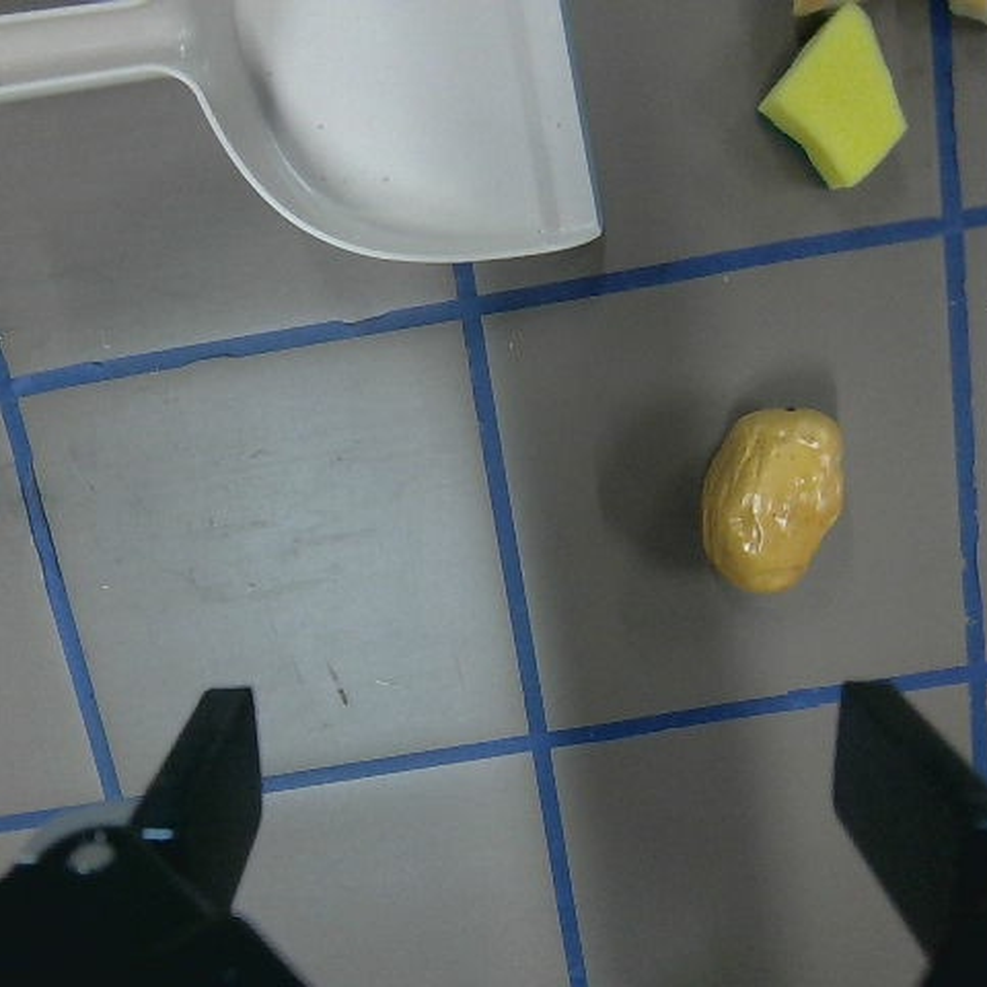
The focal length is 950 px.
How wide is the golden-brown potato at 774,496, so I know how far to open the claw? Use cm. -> 6.5 centimetres
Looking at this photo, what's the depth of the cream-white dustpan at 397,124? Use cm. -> 44.1 centimetres
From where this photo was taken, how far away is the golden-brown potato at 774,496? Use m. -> 0.442 metres
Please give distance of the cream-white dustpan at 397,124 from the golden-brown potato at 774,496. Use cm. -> 24.6 centimetres
